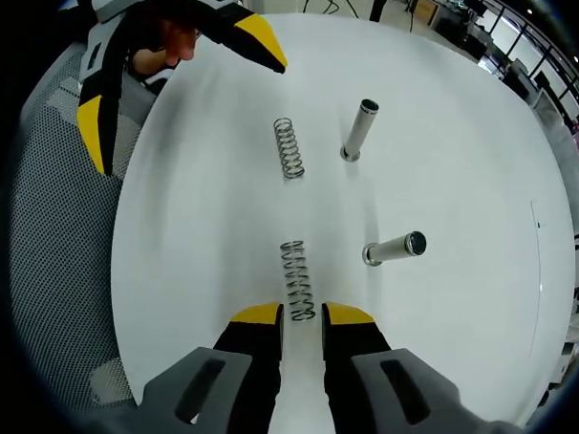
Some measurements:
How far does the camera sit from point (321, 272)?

13.1 centimetres

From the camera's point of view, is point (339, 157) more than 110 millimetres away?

yep

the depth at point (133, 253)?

13.4 centimetres

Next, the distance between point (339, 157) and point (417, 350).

17.1 centimetres

